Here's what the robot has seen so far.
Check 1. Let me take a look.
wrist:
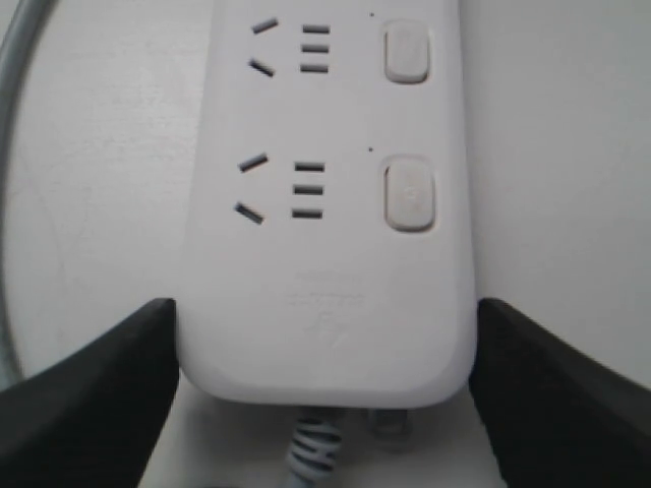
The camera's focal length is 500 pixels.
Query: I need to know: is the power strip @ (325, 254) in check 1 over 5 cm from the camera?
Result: yes
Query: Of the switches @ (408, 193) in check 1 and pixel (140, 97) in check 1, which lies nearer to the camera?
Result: the switches @ (408, 193) in check 1
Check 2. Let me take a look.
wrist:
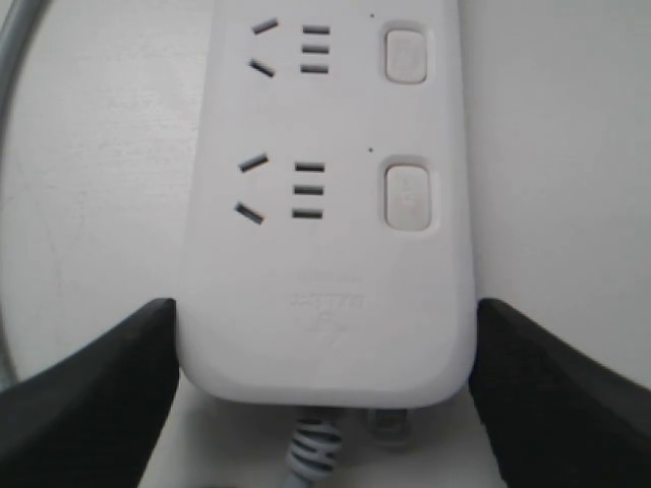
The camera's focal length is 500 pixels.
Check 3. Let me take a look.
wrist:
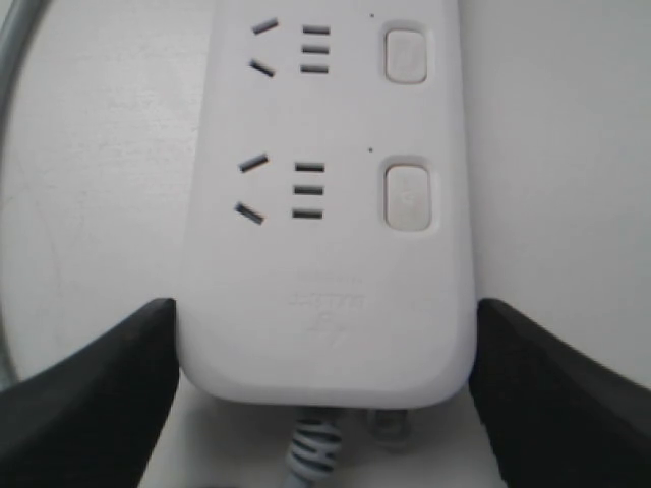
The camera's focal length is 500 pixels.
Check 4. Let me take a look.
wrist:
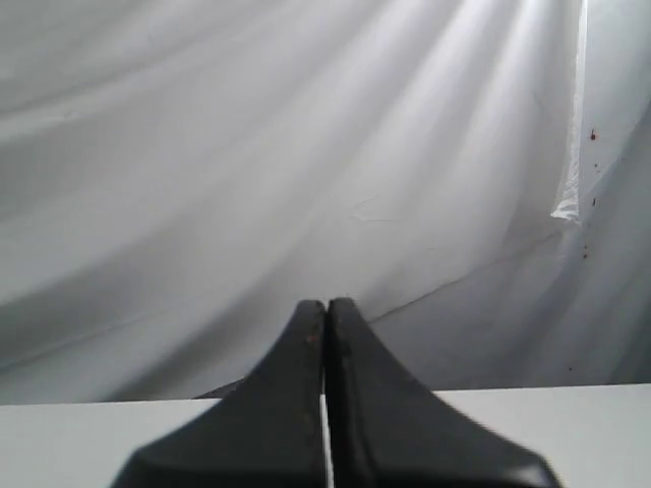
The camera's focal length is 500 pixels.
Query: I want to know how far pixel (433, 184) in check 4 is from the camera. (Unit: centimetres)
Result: 98.3 cm
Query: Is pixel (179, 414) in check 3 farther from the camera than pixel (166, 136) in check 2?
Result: no
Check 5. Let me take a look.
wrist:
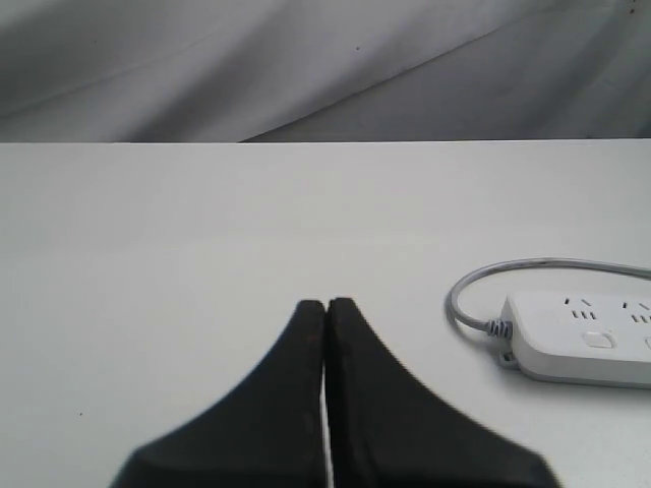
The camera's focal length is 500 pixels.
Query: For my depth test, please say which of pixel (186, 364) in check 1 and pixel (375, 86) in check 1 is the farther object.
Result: pixel (375, 86) in check 1
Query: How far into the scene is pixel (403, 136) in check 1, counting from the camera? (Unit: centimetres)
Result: 12.7 cm
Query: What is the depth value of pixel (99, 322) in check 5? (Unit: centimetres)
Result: 37.9 cm
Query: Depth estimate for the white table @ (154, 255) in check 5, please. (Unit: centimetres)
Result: 45.4 cm
